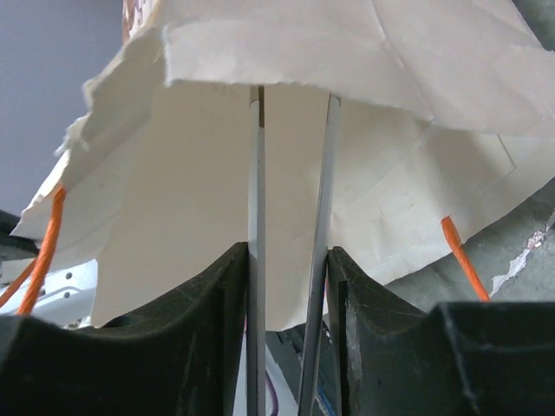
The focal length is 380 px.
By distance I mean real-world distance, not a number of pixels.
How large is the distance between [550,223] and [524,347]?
155mm

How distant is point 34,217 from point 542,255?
0.674ft

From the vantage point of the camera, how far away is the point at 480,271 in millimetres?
185

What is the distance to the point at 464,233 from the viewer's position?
0.183 metres

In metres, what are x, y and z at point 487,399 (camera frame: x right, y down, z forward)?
(0.017, 0.015, 0.029)

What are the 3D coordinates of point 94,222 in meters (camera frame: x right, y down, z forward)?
(-0.078, 0.006, 0.167)

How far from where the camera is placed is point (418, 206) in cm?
20.1

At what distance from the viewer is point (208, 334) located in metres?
0.088

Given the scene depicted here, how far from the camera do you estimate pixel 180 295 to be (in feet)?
0.312

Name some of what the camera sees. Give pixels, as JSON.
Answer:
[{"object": "bag", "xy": [346, 52]}]

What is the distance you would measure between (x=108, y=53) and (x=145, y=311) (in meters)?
0.549

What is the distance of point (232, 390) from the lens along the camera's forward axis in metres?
0.115

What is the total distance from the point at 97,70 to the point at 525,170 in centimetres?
56.1

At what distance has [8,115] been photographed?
1.769 feet

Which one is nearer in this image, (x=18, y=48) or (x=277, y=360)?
(x=277, y=360)

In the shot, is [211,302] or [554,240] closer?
[211,302]

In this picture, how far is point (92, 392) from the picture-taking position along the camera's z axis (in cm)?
4.8

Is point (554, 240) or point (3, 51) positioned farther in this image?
point (3, 51)
